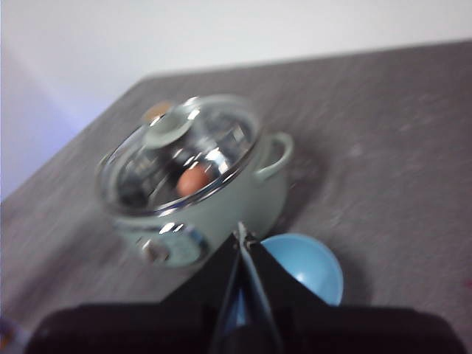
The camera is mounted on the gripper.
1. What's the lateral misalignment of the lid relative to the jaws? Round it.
10 centimeters to the left.
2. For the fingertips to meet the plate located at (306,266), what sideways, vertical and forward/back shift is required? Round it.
8 centimeters to the right, 17 centimeters down and 21 centimeters forward.
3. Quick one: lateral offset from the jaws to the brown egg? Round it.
6 centimeters to the left.
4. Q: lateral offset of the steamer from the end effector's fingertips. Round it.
2 centimeters to the left.
